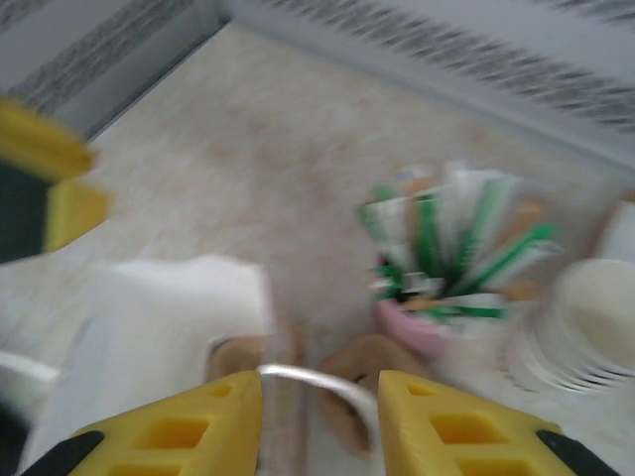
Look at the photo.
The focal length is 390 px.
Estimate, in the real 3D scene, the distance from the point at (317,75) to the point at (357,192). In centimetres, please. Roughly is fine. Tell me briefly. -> The point at (357,192) lies at a distance from the point at (317,75) of about 27 centimetres.
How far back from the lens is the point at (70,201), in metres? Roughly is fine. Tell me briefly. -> Measured from the camera, the point at (70,201) is 0.18 metres away.
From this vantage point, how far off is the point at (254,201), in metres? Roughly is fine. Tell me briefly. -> The camera is separated from the point at (254,201) by 0.59 metres.
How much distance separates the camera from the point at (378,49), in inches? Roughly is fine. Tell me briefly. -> Along the camera's viewing axis, the point at (378,49) is 27 inches out.
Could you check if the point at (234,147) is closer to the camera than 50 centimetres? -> no
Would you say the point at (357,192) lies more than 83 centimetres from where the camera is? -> no
